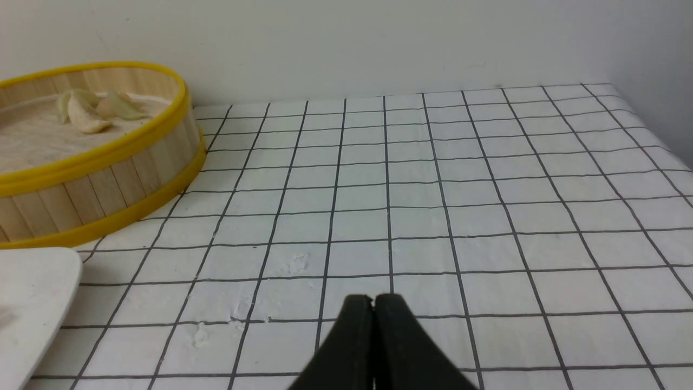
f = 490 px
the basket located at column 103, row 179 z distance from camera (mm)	385
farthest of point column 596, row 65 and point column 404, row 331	point column 596, row 65
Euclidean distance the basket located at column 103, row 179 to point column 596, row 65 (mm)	535
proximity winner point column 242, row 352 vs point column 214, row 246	point column 242, row 352
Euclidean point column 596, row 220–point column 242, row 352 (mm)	278
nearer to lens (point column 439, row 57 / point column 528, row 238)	point column 528, row 238
